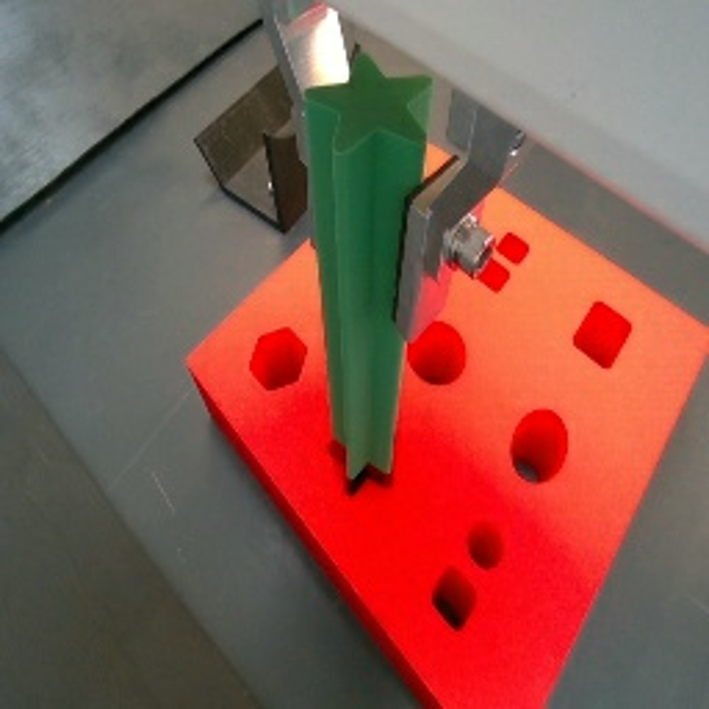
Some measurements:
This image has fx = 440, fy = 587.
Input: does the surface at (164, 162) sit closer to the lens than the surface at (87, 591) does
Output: No.
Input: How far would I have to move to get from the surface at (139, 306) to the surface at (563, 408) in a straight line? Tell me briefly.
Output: Best guess: 31.9 cm.
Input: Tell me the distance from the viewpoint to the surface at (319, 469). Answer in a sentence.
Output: That's 23.2 cm.
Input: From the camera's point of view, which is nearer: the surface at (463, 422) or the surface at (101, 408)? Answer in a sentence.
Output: It looks like the surface at (463, 422) is nearer.
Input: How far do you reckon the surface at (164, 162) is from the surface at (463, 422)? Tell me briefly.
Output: Estimated: 36.9 cm.
